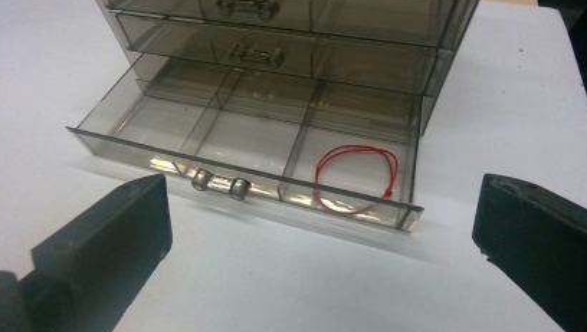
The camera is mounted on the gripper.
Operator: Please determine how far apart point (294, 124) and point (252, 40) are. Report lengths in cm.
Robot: about 6.7 centimeters
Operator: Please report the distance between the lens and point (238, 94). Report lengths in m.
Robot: about 0.259 meters
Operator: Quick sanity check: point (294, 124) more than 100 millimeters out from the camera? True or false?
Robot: true
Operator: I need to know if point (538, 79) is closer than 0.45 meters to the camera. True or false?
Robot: true
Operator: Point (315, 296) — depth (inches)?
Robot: about 6.4 inches
